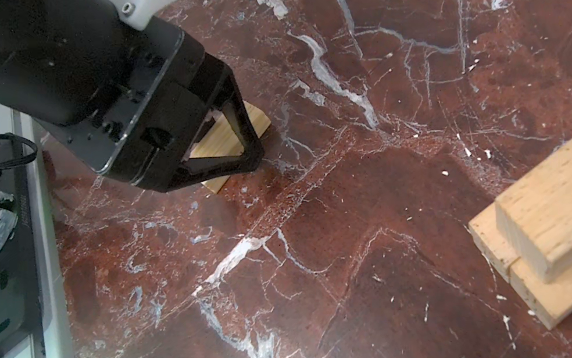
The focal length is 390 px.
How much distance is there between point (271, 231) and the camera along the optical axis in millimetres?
249

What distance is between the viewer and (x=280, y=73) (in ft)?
1.02

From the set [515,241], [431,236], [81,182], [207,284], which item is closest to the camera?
[515,241]

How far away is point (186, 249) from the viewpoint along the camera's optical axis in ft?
0.90

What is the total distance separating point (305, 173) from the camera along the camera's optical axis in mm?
256

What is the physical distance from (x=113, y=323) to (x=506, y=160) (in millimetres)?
255

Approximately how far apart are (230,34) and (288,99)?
0.347 feet

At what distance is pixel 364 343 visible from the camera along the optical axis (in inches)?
7.57

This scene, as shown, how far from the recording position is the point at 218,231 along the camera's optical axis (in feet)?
0.88

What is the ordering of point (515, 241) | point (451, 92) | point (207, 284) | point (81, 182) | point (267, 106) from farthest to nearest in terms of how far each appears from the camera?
point (81, 182) → point (267, 106) → point (207, 284) → point (451, 92) → point (515, 241)

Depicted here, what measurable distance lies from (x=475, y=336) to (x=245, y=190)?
0.17 metres

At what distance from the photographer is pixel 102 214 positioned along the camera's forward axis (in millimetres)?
331

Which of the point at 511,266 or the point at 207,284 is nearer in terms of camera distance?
the point at 511,266

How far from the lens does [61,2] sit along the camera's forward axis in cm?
17.3

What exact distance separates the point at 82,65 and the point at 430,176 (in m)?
0.17

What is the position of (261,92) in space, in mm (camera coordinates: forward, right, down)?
(311, -15, -61)

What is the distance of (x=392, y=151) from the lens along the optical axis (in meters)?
0.23

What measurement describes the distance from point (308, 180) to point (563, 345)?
0.529ft

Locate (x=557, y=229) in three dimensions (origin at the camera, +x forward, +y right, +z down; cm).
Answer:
(11.6, 9.1, 1.6)

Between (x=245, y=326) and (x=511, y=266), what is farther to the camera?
(x=245, y=326)

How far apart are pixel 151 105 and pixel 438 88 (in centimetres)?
16.1

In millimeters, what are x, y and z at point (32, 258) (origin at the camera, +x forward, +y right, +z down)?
(330, -173, 53)

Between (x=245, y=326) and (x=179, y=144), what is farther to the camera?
(x=245, y=326)
